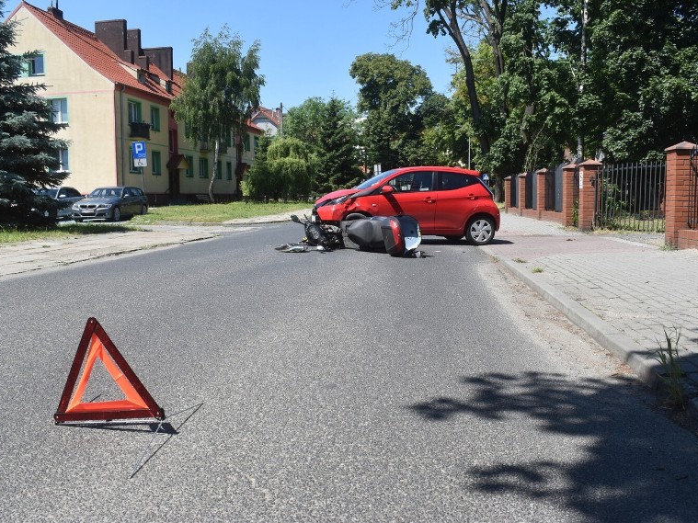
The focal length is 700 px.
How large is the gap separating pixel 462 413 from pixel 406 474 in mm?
1046

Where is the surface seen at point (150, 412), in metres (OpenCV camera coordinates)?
(-1.14, 0.87, 4.00)

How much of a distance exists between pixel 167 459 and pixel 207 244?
14782mm

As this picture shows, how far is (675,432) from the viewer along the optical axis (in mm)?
4121

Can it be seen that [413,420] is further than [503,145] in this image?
No

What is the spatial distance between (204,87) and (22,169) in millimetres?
32393

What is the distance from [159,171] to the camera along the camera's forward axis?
49.3m

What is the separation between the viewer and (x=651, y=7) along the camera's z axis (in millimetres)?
26190

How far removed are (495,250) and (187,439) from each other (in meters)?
12.5

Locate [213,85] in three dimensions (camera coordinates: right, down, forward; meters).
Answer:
(-9.80, -12.79, 50.43)

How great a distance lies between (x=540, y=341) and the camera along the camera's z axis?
662cm

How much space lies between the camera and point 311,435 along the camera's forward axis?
396 cm

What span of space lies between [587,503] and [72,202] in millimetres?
29428

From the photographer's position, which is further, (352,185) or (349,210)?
(352,185)

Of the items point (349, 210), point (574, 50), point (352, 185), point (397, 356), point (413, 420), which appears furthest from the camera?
point (352, 185)

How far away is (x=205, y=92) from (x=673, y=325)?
47.2 m

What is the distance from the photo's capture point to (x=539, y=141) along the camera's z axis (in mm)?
35616

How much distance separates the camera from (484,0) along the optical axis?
3717 centimetres

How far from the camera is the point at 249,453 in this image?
12.1 ft

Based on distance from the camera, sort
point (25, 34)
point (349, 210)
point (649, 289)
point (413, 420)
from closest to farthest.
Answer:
point (413, 420) < point (649, 289) < point (349, 210) < point (25, 34)

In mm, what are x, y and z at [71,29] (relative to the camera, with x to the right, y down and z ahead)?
(-18504, -15439, 46208)

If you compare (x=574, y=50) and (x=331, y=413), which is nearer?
(x=331, y=413)

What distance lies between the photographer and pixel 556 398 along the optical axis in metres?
4.80
